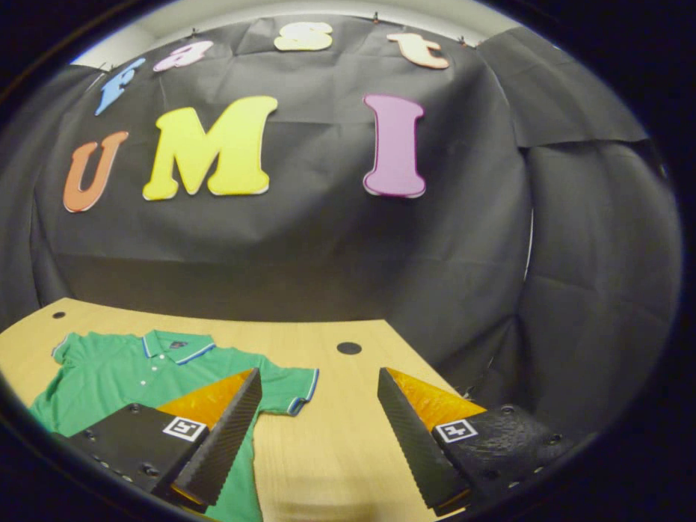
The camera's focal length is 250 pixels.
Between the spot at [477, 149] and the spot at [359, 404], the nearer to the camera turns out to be the spot at [359, 404].
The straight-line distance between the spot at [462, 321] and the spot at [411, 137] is 55.2 centimeters.
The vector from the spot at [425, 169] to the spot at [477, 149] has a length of 20.2 centimeters.
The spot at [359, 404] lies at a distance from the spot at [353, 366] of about 11.3 centimeters.
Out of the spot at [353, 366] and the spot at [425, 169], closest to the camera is the spot at [353, 366].
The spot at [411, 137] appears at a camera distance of 49.9 centimeters.
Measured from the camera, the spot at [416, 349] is 61.5 centimeters away.
